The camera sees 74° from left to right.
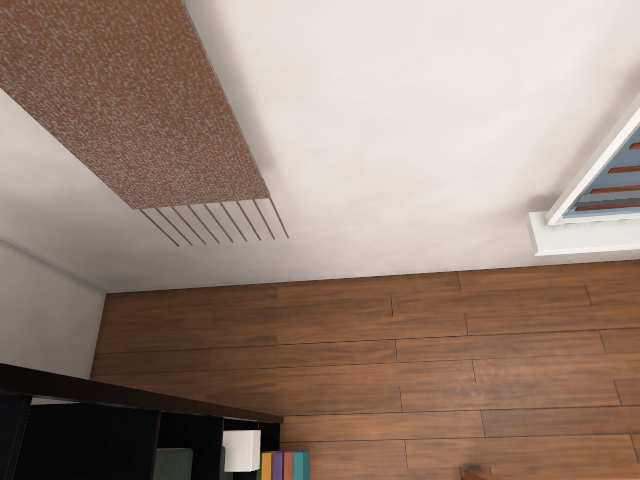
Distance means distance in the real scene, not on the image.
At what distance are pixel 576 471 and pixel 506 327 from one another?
0.739 m

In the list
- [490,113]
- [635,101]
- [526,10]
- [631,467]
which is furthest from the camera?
[631,467]

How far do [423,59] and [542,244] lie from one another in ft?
3.054

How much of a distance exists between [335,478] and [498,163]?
1731 mm

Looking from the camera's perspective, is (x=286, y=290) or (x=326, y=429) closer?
(x=326, y=429)

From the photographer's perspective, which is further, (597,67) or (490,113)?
(490,113)

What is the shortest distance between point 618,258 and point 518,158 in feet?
4.636

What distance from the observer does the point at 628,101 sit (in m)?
1.266

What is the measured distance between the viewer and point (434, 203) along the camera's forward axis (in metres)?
1.800

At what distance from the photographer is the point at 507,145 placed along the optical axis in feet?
4.747

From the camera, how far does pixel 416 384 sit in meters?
2.321

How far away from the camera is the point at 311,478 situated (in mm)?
2196

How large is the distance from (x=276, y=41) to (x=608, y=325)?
2323mm

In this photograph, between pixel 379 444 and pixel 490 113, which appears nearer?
pixel 490 113

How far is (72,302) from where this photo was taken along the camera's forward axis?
8.094 feet

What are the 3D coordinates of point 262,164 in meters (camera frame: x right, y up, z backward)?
(-0.205, 0.269, -1.515)

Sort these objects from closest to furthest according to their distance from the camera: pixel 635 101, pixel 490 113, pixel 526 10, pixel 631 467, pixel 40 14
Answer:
pixel 40 14, pixel 526 10, pixel 635 101, pixel 490 113, pixel 631 467

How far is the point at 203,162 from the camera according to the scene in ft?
4.141

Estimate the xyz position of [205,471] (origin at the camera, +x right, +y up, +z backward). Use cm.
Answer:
(-37.5, -75.8, -139.0)

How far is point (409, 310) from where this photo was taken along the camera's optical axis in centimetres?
249.4

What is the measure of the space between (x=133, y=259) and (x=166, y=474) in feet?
4.327

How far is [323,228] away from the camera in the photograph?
1.993 m

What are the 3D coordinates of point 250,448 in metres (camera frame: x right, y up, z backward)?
(-0.280, -0.841, -1.711)
